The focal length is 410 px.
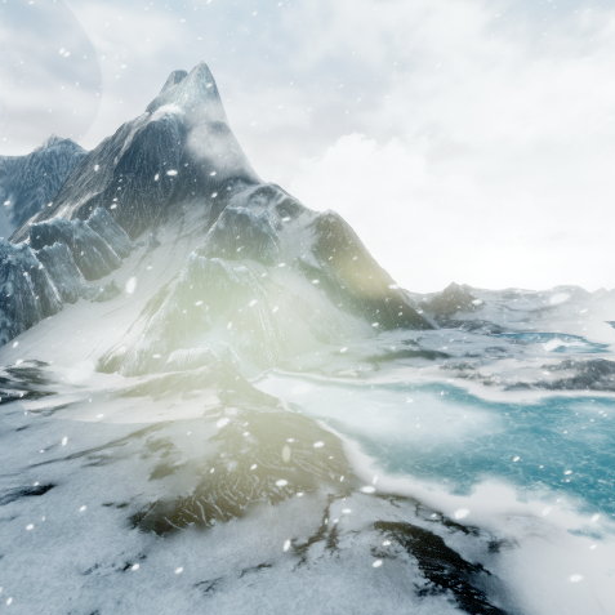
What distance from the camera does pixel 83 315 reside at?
87.3ft

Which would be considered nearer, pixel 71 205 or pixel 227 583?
pixel 227 583

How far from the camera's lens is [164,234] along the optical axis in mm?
38703

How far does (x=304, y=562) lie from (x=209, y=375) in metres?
9.25

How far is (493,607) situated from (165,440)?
22.9 ft

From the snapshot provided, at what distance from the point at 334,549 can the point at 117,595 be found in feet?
8.87

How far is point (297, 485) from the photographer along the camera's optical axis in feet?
25.1

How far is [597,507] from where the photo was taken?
7162 millimetres

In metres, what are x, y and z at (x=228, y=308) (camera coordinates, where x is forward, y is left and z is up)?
(23.06, 4.22, -0.02)

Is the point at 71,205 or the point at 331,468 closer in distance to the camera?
the point at 331,468

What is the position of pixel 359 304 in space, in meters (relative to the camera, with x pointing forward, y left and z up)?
(30.93, -3.97, 0.25)

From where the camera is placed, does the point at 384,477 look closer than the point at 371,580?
No

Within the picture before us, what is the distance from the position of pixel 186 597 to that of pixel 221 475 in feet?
7.94

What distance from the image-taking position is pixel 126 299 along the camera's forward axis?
92.0 feet

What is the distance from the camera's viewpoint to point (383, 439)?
11.2 meters

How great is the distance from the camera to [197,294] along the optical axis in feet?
75.3

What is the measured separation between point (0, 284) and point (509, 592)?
29340mm

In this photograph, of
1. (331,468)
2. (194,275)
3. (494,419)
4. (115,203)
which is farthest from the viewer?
(115,203)

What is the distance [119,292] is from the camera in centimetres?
2992

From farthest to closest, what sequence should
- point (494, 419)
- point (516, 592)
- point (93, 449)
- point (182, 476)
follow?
1. point (494, 419)
2. point (93, 449)
3. point (182, 476)
4. point (516, 592)

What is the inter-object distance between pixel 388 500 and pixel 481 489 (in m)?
2.04

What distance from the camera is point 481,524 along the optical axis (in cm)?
651

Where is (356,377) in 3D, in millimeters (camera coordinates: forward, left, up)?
(17510, -2128, -2915)
